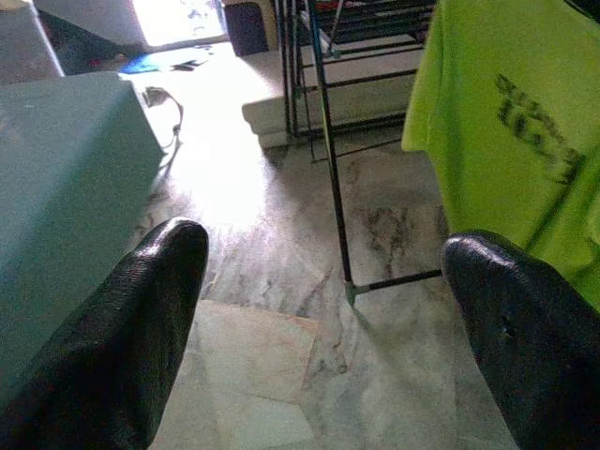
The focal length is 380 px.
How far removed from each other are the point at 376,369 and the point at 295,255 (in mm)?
371

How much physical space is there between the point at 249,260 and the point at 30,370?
3.214 feet

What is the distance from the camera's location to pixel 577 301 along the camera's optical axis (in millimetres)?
61

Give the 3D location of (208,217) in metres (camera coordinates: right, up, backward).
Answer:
(-0.287, 0.019, -1.180)

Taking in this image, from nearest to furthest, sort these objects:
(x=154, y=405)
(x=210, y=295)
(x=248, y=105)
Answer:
(x=154, y=405)
(x=210, y=295)
(x=248, y=105)

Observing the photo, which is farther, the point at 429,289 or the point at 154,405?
the point at 429,289

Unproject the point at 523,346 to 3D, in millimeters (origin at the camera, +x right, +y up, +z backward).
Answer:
(40, -22, -68)

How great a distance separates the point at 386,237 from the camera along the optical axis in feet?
3.411

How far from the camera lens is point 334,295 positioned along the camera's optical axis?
0.912 meters

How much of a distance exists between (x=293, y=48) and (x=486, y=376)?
3.595ft

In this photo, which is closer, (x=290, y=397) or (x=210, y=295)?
(x=290, y=397)

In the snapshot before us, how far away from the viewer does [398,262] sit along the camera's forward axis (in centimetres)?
97.0

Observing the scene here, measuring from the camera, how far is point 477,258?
8.2cm

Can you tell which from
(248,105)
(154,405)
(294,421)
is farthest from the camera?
(248,105)

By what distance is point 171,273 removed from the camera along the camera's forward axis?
77 mm

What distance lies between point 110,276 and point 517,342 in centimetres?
7.6

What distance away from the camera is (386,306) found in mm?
875

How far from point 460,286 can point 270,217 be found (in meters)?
1.073

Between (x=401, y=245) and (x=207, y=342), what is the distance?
1.790 ft

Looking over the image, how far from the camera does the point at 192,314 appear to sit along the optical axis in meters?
0.093

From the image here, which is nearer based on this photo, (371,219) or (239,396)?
(239,396)

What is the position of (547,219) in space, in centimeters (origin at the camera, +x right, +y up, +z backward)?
(25.3, 0.5, -38.6)

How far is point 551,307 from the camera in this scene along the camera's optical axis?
6.1 centimetres
